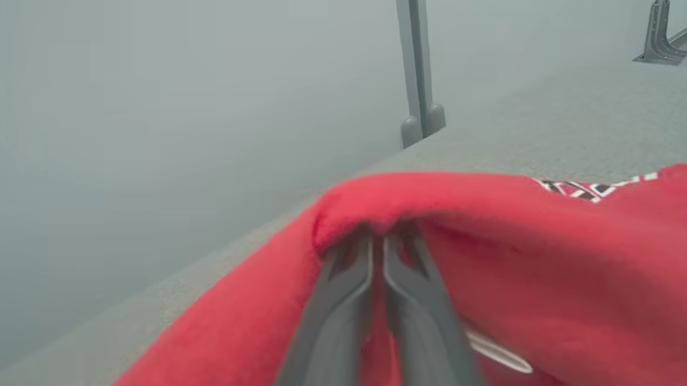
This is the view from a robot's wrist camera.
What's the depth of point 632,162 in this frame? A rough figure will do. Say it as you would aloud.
thirty-four centimetres
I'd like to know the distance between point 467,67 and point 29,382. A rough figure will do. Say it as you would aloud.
seventy-eight centimetres
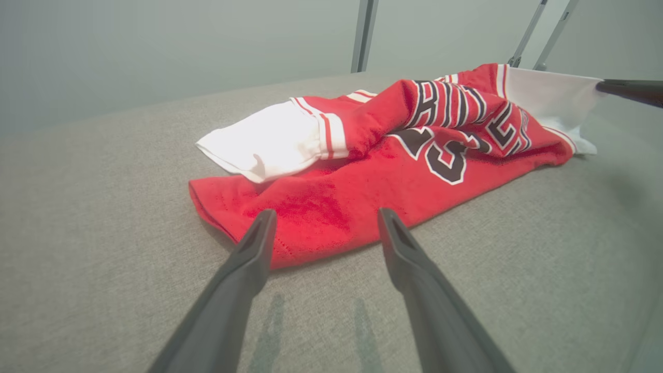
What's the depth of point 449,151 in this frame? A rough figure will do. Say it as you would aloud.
twenty-three centimetres
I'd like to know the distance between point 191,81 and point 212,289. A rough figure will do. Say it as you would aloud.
sixty-three centimetres
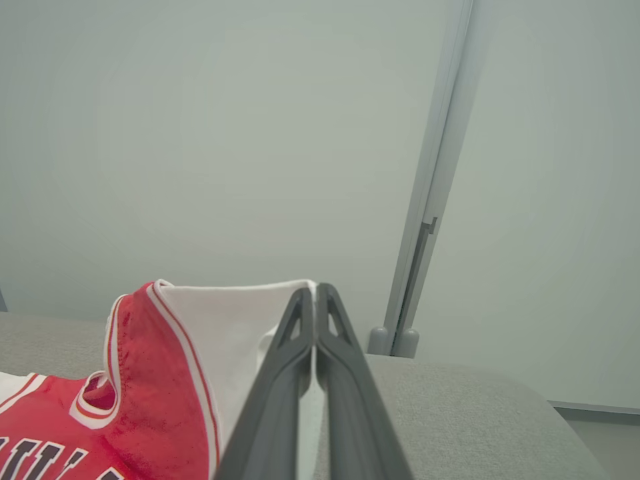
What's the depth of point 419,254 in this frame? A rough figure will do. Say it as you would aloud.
sixty-eight centimetres
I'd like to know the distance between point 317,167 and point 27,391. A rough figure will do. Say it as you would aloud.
fifty-one centimetres
